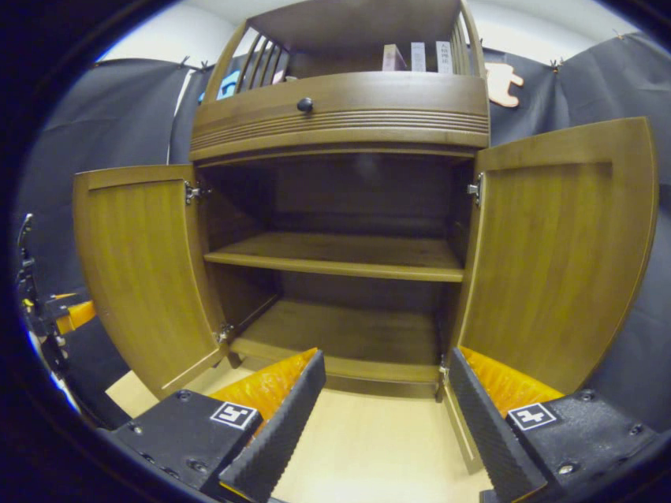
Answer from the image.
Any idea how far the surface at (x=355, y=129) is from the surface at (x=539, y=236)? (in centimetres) Just about 29.4 centimetres.
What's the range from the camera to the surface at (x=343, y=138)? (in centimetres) The camera is 33.8 centimetres from the surface at (x=343, y=138).
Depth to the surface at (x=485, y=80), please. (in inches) Maybe 9.9 inches.
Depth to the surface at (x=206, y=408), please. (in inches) The surface at (x=206, y=408) sits about 2.8 inches away.
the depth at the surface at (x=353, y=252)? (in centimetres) I'd estimate 48.5 centimetres.
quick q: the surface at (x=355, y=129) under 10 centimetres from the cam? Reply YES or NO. NO.
